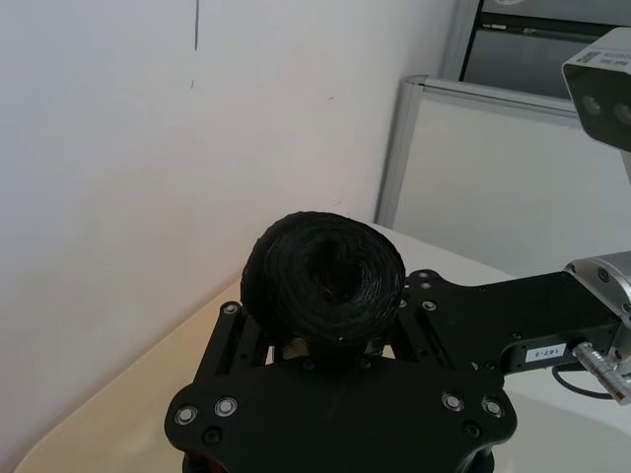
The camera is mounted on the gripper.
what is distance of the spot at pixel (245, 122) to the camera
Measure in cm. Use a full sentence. The spot at pixel (245, 122) has a depth from the camera of 35.4 cm.
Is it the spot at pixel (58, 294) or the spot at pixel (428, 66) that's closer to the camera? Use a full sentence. Of the two, the spot at pixel (58, 294) and the spot at pixel (428, 66), the one nearest the camera is the spot at pixel (58, 294).
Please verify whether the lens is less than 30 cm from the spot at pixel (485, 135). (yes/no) no
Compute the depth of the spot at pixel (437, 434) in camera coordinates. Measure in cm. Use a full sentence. From the lens, the spot at pixel (437, 434) is about 11.7 cm away.
